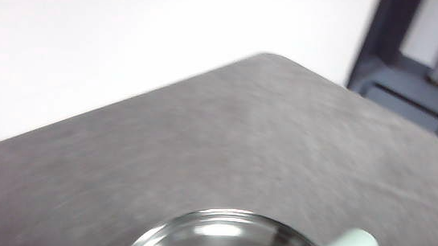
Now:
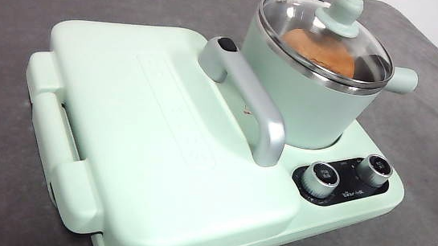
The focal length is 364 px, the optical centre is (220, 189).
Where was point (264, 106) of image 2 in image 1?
out of view
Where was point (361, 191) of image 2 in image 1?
out of view
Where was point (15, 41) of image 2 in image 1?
out of view
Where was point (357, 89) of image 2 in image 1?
out of view
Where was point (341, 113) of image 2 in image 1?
out of view
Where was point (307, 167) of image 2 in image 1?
out of view
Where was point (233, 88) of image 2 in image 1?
out of view
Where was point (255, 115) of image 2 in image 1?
out of view
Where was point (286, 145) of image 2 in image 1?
out of view
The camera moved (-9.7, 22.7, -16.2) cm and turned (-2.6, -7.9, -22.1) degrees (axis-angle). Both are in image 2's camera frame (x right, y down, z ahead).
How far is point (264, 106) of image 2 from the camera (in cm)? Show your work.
In image 1: out of view, so can't triangulate
Depth by eye: about 30.4 cm
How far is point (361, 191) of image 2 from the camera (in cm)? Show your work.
In image 1: out of view, so can't triangulate
Depth by eye: about 38.8 cm
